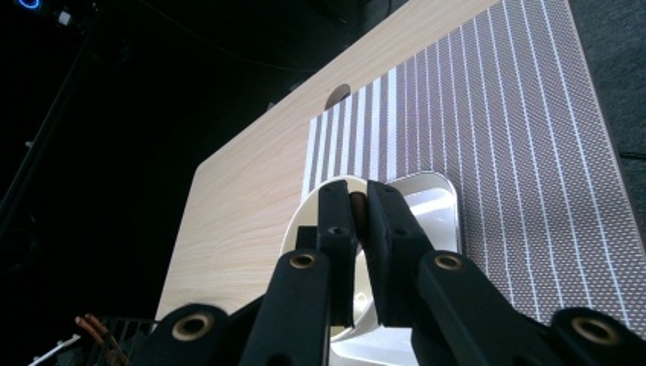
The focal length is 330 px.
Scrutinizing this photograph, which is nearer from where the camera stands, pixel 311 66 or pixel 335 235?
pixel 335 235

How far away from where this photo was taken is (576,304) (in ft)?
0.579

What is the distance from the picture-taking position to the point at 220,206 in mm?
631

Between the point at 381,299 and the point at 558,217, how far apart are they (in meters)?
0.171

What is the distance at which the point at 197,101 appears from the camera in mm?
1468

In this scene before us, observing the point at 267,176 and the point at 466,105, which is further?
the point at 267,176

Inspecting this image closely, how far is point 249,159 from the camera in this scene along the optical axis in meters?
0.599

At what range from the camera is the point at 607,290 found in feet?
0.554

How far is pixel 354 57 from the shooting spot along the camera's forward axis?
0.441m

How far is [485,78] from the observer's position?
269 mm

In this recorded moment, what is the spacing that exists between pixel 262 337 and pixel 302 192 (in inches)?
14.73

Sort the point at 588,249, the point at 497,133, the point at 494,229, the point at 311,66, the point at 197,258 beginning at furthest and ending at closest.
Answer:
the point at 311,66 → the point at 197,258 → the point at 497,133 → the point at 494,229 → the point at 588,249

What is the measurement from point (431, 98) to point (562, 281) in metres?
0.185

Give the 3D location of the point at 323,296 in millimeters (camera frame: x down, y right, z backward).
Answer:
(21, 0, -61)

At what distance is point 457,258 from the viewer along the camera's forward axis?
0.240 feet

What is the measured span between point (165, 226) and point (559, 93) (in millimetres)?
1337

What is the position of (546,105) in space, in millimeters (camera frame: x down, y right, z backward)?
(-53, 153, -224)
